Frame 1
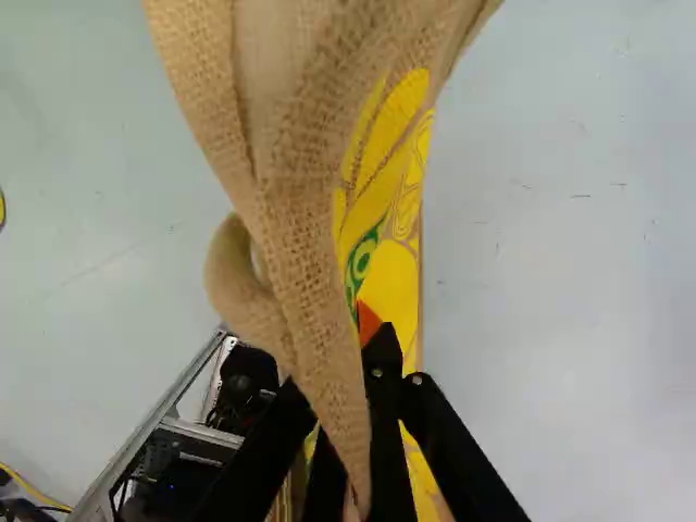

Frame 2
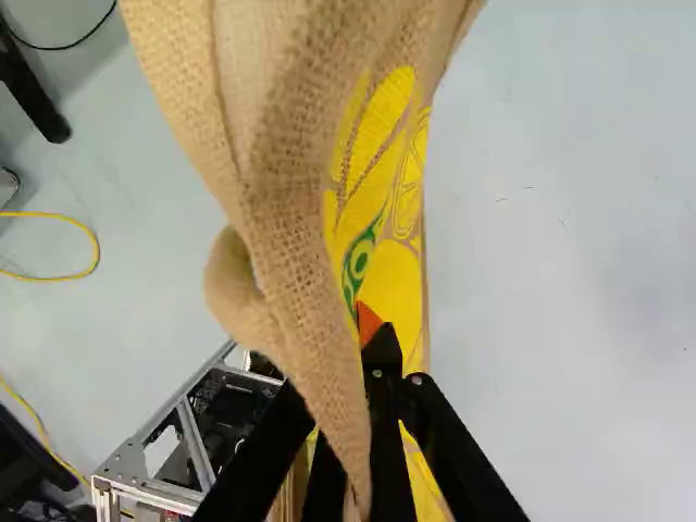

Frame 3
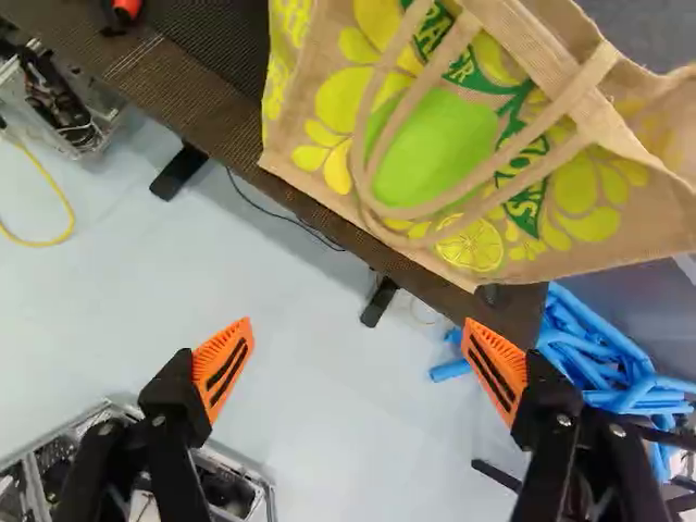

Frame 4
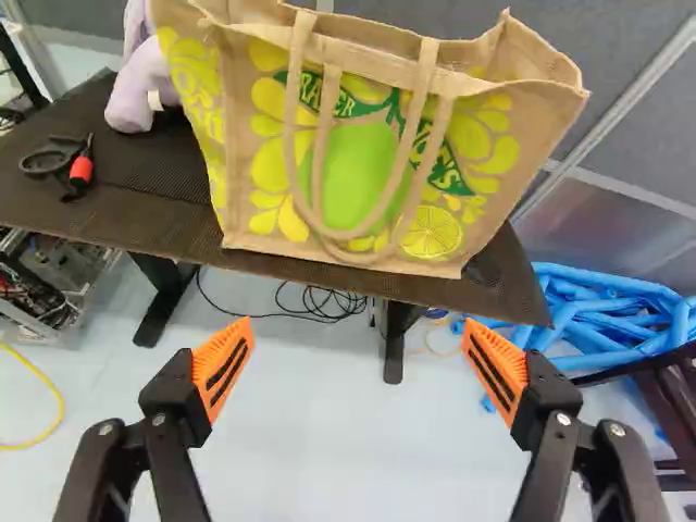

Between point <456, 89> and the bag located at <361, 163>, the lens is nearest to point <456, 89>.
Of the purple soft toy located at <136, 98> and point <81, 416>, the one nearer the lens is the purple soft toy located at <136, 98>.
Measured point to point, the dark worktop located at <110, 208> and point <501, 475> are 1258 mm apart.
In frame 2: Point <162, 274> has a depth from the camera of 835 mm.
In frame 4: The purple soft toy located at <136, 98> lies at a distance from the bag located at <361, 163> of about 448 mm.
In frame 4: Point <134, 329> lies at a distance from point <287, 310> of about 523 mm.
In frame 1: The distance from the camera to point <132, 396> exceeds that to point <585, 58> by 277 mm.
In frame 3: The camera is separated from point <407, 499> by 974 mm.
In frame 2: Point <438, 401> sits 113 mm from the camera.
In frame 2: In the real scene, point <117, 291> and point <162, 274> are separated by 179 mm, point to point.
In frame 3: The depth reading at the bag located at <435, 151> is 316 mm.
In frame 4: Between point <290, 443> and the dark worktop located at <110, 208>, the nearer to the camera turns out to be the dark worktop located at <110, 208>.
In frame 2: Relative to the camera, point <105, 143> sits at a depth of 737 mm.
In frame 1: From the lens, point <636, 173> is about 524 mm away.
